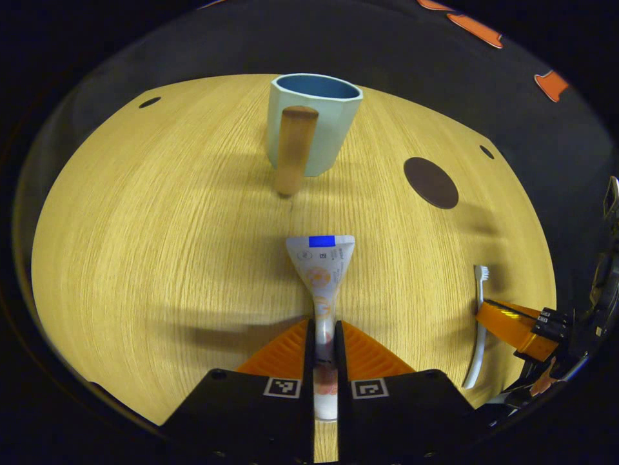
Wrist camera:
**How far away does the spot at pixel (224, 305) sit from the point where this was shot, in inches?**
Depth: 5.7 in.

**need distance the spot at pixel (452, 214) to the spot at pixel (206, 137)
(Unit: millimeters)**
Just about 350 mm.

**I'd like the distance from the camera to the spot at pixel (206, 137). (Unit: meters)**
I'd estimate 0.228 m.

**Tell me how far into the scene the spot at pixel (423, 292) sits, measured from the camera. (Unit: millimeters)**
173 mm or so.

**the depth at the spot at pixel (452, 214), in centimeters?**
About 22.4 cm from the camera.

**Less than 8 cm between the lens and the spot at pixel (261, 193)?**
no

